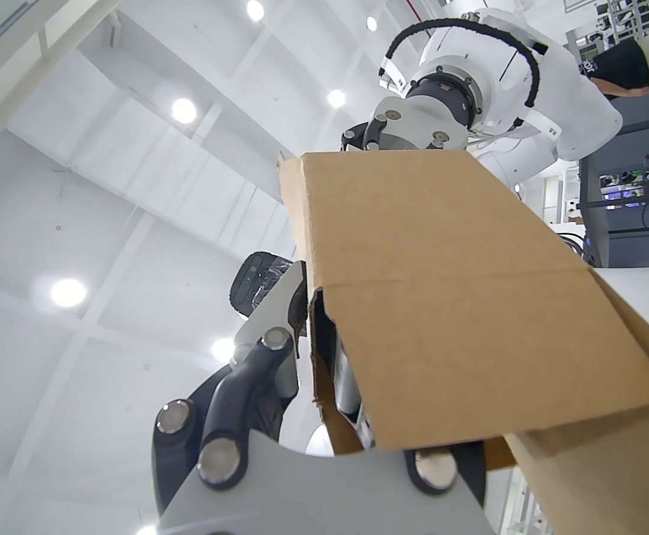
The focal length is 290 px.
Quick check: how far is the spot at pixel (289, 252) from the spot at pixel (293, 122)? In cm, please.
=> ~208.3 cm
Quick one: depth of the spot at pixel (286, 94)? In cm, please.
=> ~459.4 cm
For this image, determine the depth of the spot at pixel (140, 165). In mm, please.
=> ~3744 mm
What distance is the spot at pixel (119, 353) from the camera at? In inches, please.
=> ~158.5 in
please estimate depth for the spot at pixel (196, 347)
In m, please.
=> ~4.512 m
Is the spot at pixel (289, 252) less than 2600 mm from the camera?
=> no
